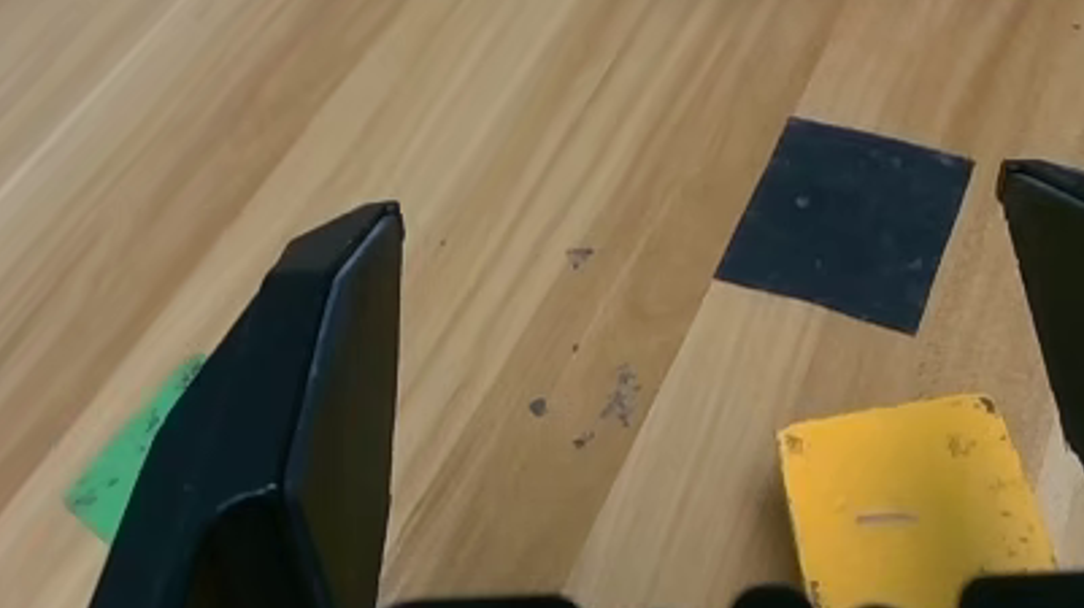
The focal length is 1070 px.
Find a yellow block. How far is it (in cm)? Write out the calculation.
Pixel: (904, 503)
Opposite edges: (795, 541), (1037, 498)
Size in the image = sqrt((1037 - 795)^2 + (541 - 498)^2) = 246 px
Physical size: about 4.1 cm
Distance from the camera = focal length * physical size / size in the image = 1070 * 4.1 / 246 = 17.8 cm
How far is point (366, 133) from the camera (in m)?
0.315
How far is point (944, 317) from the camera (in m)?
0.244
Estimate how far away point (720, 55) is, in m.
0.312
